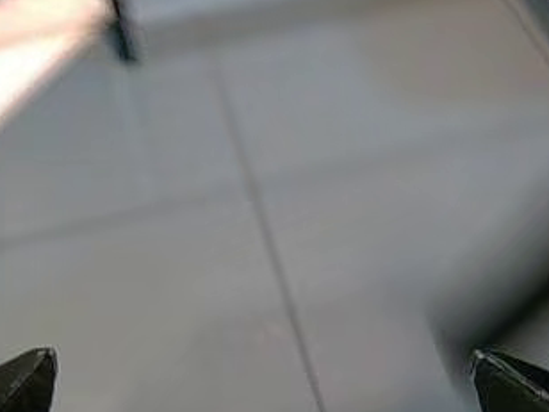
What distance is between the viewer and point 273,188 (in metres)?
1.021

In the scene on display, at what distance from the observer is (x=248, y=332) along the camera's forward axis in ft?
2.915

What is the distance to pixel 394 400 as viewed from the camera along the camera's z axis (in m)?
0.834

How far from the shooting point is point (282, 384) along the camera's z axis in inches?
33.34

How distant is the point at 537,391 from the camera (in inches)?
3.74
